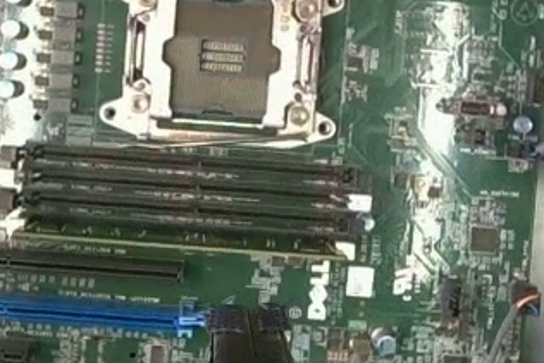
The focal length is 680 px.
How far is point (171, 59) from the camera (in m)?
0.30
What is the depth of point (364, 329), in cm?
30.3
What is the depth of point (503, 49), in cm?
30.2
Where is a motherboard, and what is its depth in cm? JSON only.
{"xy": [188, 93], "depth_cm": 29.9}
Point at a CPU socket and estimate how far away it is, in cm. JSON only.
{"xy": [222, 42], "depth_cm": 30.0}
